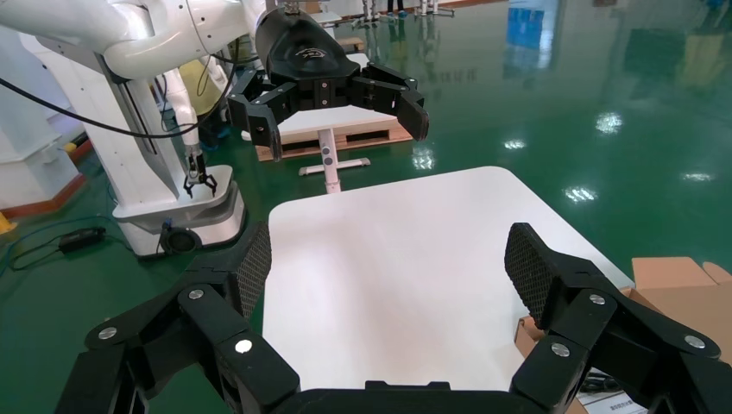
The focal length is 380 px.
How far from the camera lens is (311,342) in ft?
1.788

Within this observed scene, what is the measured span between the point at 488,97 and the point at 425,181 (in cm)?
240.3

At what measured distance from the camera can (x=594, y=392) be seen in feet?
1.443

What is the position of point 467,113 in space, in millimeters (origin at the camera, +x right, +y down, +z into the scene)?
(734, -726, 2792)

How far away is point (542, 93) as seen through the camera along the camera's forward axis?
2.999 m

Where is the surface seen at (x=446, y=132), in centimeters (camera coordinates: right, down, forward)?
(53.6, -54.0, 258.3)

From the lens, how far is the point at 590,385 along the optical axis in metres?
0.445

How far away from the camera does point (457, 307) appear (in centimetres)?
59.0

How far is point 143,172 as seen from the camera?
139.2 cm

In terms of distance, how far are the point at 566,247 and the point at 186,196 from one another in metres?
1.401

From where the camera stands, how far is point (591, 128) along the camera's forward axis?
2.433 m

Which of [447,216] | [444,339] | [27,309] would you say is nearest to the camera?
[444,339]

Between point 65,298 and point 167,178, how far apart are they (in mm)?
827

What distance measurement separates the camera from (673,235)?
1.579m

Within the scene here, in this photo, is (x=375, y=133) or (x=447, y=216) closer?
(x=447, y=216)

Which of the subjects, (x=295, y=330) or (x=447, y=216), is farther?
(x=447, y=216)

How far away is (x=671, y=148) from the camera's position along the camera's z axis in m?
2.156

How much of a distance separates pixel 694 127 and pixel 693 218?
1.075 metres

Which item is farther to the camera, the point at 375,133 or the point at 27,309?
the point at 375,133

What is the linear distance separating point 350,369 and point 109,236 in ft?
6.822

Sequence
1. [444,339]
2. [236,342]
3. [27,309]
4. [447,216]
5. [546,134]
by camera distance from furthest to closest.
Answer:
1. [546,134]
2. [27,309]
3. [447,216]
4. [444,339]
5. [236,342]

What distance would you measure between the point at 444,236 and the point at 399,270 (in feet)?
0.423

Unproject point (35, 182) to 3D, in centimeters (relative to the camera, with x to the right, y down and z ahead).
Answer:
(-210.4, -18.1, 235.7)
